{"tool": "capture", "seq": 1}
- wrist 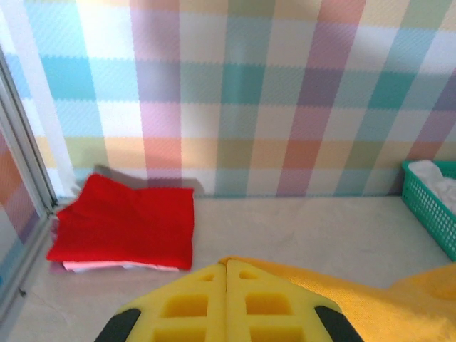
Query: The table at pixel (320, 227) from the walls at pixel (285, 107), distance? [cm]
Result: That's roughly 30.5cm.
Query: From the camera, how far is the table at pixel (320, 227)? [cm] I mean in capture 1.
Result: It's roughly 68.5cm from the lens.
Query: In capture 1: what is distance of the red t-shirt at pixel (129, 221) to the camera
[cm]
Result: Looks like 57.9cm.
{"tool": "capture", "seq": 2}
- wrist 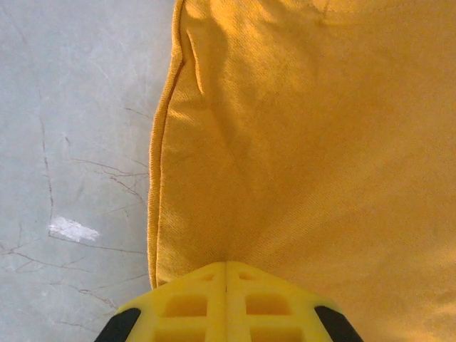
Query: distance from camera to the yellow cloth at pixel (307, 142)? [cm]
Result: Close to 10.6cm.
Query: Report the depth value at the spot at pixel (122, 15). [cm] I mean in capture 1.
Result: Roughly 49.9cm.
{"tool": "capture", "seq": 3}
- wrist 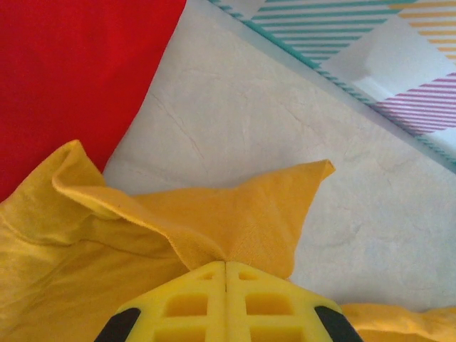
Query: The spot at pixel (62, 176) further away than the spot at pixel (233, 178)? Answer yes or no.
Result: No
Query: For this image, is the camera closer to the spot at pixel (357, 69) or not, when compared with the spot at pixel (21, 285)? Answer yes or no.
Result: No
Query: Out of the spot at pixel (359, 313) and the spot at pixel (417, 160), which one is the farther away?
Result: That would be the spot at pixel (417, 160).
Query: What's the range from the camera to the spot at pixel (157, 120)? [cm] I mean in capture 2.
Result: Close to 9.6cm.
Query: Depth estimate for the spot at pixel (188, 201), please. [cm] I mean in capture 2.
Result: 10.0cm.
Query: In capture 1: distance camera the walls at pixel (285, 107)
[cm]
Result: Somewhere near 63.8cm.
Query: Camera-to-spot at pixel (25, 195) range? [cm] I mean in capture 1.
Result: Depth: 64.2cm.
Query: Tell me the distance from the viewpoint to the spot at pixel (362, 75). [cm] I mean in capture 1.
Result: That's 61.2cm.
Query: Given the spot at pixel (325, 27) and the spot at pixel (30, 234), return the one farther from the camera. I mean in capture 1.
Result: The spot at pixel (30, 234) sits farther back.
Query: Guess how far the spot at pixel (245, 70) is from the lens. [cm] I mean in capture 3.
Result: Estimated at 24.7cm.
